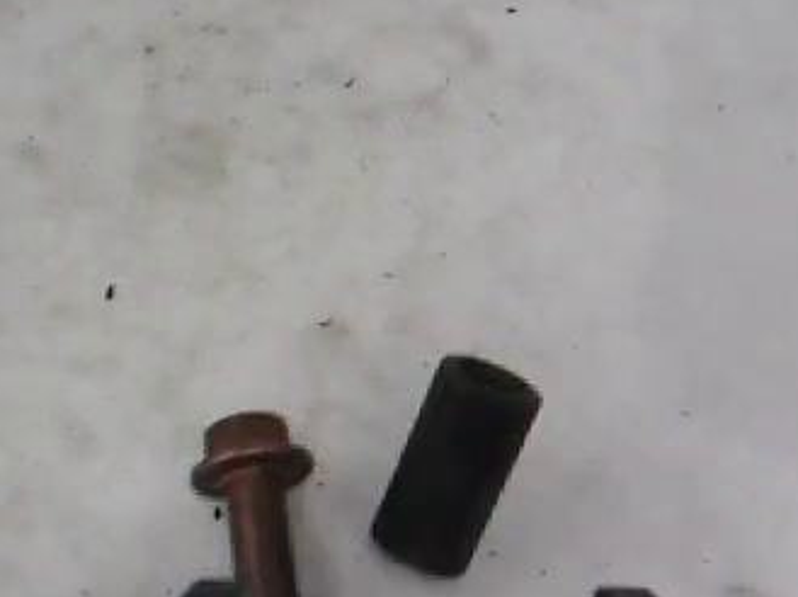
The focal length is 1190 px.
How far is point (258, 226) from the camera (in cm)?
23.4
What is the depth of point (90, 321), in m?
0.220
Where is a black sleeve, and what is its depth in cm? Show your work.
Location: (457, 464)
Edges: (409, 566), (499, 364)
Apparent size = √((499 - 409)² + (566 - 364)²) = 221 px
Real size ≈ 3.8 cm
Distance = focal length × real size / apparent size = 1190 × 3.8 / 221 = 20.5 cm
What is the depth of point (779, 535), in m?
0.213
